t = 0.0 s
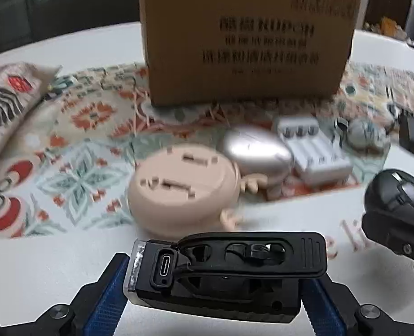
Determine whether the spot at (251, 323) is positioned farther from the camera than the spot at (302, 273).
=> yes
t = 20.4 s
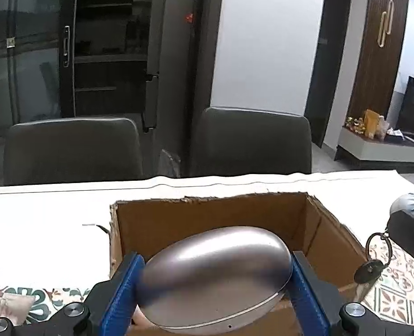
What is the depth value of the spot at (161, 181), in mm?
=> roughly 606 mm
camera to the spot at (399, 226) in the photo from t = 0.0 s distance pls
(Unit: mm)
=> roughly 113 mm
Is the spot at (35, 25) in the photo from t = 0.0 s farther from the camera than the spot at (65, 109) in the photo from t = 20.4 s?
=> no
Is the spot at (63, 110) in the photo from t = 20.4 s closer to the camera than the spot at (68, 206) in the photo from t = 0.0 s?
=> no
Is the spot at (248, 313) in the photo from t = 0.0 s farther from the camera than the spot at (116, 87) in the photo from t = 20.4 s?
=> no
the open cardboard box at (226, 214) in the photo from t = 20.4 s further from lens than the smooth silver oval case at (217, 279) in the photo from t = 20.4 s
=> yes
